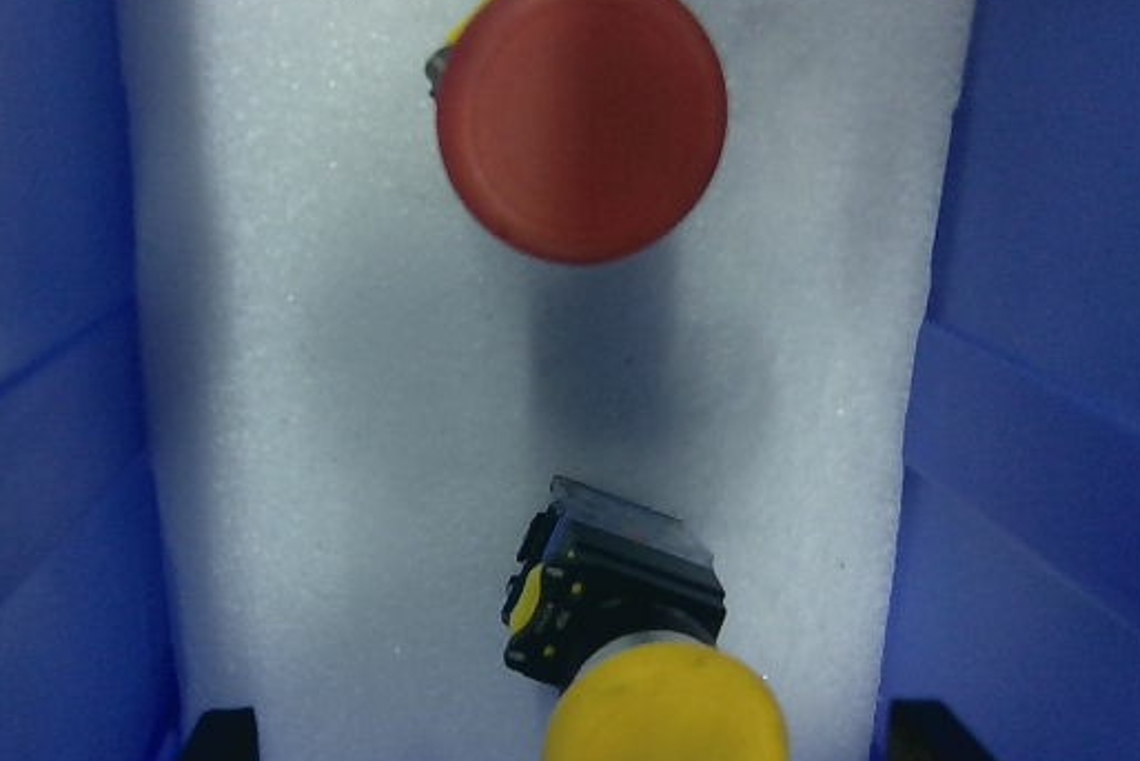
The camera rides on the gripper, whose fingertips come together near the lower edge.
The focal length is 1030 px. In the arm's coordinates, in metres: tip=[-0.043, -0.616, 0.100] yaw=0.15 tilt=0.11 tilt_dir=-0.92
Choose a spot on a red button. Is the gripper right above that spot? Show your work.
Red button: pixel (584, 112)
Where the gripper would land: (564, 732)
Offset right in the picture ≈ 0.002 m
Offset up in the picture ≈ 0.094 m
Picture right, in the arm's axes = (cos(yaw), sin(yaw)) = (cos(0.15), sin(0.15)) = (0.989, 0.149)
Picture up, in the arm's axes = (-sin(yaw), cos(yaw)) = (-0.149, 0.989)
Move = offset right × picture right + offset up × picture up = 0.002 × (0.989, 0.149) + 0.094 × (-0.149, 0.989) = (-0.012, 0.093) m
Target = tip + move = (-0.043, -0.616) + (-0.012, 0.093) = (-0.055, -0.523) m
Length of the move = √((-0.012)² + 0.093²) = 0.094 m
Lined up (within 0.02 m)? 0.094 ≥ 0.02, so no
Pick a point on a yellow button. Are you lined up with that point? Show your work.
Yellow button: pixel (664, 751)
Where the gripper would land: (564, 732)
Offset right in the picture ≈ 0.014 m
Offset up in the picture ≈ 0.000 m
Picture right, in the arm's axes = (cos(yaw), sin(yaw)) = (cos(0.15), sin(0.15)) = (0.989, 0.149)
Picture up, in the arm's axes = (-sin(yaw), cos(yaw)) = (-0.149, 0.989)
Move = offset right × picture right + offset up × picture up = 0.014 × (0.989, 0.149) + 0.000 × (-0.149, 0.989) = (0.014, 0.002) m
Target = tip + move = (-0.043, -0.616) + (0.014, 0.002) = (-0.029, -0.614) m
Length of the move = √(0.014² + 0.002²) = 0.014 m
Lined up (within 0.02 m)? 0.014 < 0.02, so yes
